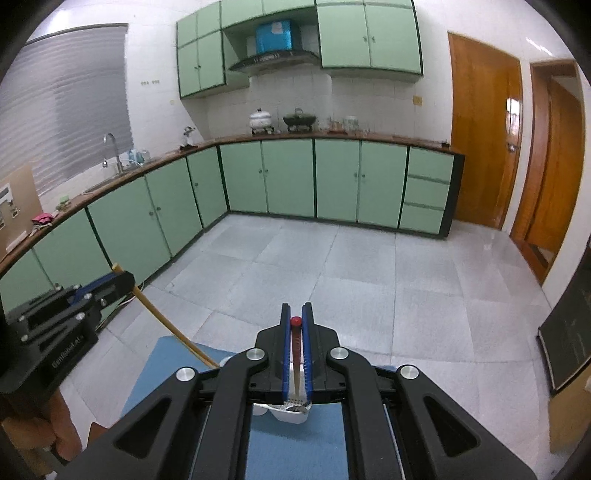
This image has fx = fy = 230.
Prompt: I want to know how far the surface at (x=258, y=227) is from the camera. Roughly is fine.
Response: 204 centimetres.

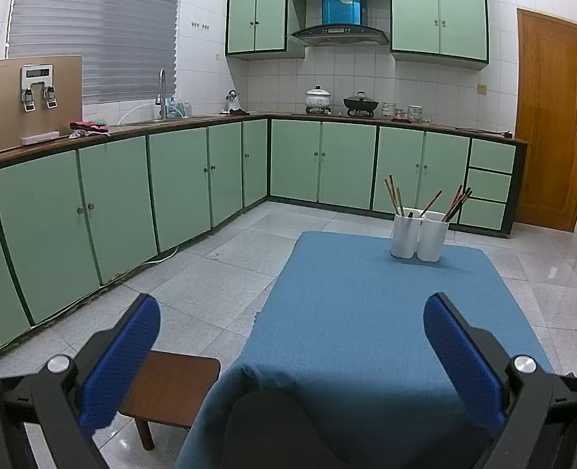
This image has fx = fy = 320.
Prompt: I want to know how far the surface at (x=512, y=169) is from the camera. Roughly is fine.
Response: 197 centimetres.

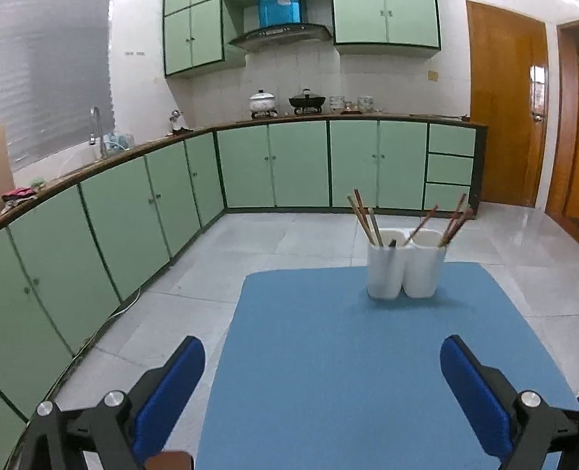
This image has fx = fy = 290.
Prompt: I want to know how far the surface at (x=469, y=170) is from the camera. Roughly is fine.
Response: 183 centimetres.

